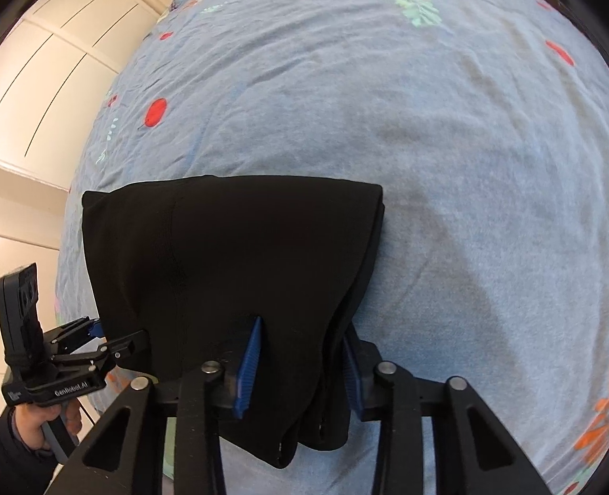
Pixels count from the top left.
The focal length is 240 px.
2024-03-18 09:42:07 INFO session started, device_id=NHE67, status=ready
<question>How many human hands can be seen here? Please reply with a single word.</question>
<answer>One</answer>
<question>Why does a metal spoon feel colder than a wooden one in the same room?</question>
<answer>Metal conducts heat away from your hand faster than wood does, so it feels colder.</answer>
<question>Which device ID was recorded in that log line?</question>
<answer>The device ID recorded is NHE67.</answer>
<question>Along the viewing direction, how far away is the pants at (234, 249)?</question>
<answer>12.6 cm.</answer>
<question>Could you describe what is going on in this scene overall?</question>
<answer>A folded black garment or cloth lies on a blue fabric surface, with gripper jaws reaching in from the bottom of the view. At the left, a hand holds another black gripper device that is also at the cloth. Pale paneling is visible in the upper left corner.</answer>
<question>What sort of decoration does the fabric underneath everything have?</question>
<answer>It has scattered red spots and leafy green and orange motifs.</answer>
